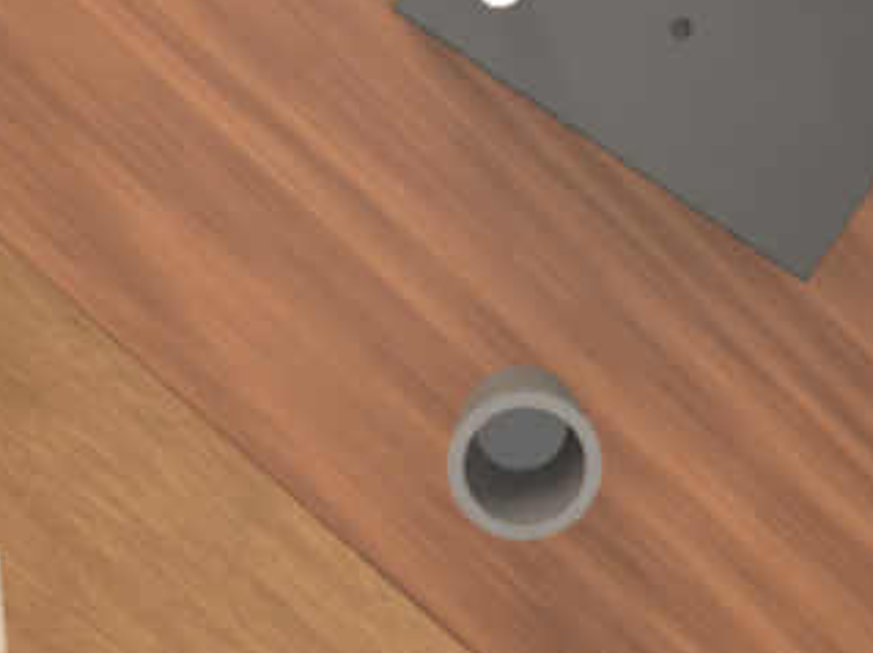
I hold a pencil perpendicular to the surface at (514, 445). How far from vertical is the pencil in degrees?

About 0 deg

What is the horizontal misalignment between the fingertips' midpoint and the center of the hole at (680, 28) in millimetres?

About 84mm

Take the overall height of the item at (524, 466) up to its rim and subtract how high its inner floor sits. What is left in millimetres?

About 27mm

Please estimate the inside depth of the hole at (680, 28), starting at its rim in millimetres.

About 4mm

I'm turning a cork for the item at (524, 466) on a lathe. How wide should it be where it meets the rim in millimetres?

About 26mm

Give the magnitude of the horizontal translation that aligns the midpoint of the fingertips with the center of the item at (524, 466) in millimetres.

About 21mm

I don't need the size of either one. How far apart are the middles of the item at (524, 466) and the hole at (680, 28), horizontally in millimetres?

About 95mm

